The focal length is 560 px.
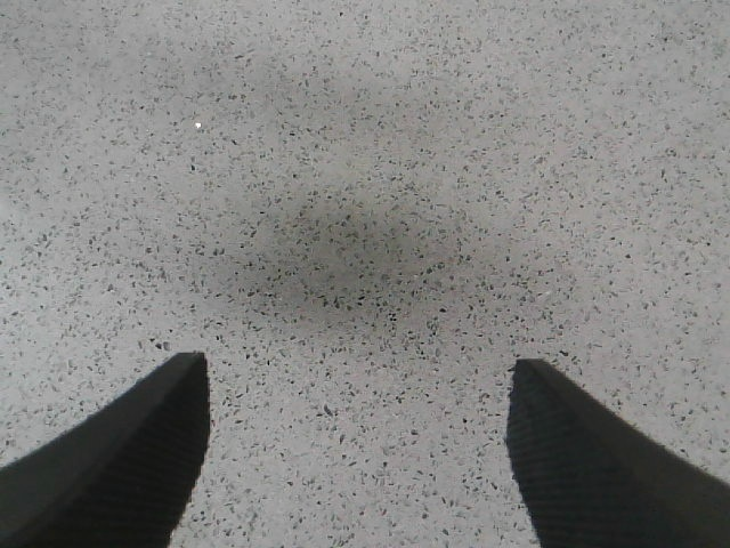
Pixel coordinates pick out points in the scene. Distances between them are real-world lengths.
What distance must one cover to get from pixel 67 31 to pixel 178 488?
0.303 meters

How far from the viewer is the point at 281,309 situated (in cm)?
27.1

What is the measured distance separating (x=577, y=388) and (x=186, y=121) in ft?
0.848

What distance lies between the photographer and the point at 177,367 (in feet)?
0.339

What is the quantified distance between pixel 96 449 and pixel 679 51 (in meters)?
0.348

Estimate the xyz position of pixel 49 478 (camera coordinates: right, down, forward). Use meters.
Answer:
(-0.038, 0.027, 0.069)

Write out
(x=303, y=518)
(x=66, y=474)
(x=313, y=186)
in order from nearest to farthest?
(x=66, y=474) → (x=303, y=518) → (x=313, y=186)

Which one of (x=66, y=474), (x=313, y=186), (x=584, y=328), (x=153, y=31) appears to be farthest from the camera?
(x=153, y=31)

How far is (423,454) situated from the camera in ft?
0.823

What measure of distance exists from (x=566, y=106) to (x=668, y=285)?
0.107 m

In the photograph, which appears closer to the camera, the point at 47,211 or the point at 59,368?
the point at 59,368

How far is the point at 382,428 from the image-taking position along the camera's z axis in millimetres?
254

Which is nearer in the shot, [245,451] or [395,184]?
[245,451]

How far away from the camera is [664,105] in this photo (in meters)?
0.304

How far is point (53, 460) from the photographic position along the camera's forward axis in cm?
7.4

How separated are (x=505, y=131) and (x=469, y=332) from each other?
110mm

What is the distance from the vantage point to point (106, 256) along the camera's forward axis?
0.916ft

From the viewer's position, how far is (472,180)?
11.45 inches

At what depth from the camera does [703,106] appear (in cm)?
30.4

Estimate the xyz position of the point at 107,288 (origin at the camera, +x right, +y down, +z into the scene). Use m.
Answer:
(-0.123, 0.013, 0.275)

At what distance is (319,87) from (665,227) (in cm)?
19.3

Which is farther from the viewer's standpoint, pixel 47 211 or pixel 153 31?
pixel 153 31

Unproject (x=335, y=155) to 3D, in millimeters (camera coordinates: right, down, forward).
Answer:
(-13, -55, 295)
